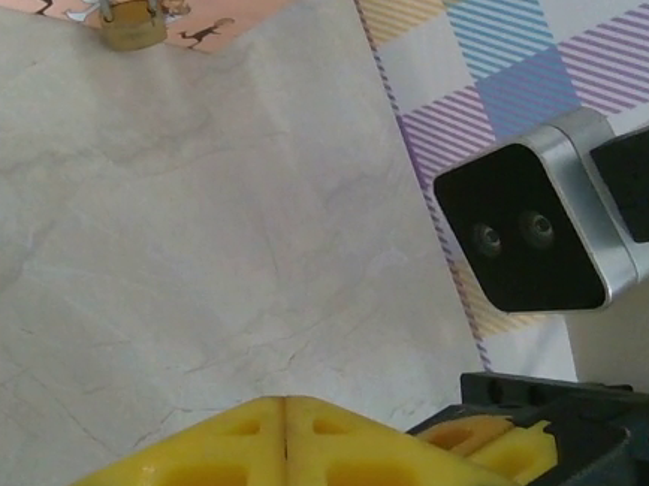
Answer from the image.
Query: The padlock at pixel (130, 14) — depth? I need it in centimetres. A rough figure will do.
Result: 27 centimeters, roughly.
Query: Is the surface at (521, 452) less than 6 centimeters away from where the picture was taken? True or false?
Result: False.
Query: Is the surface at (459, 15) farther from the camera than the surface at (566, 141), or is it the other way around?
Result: My answer is the surface at (459, 15).
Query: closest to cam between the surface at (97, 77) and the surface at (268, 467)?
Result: Should be the surface at (268, 467).
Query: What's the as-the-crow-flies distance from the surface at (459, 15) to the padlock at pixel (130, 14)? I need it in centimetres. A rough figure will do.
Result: About 47 centimeters apart.
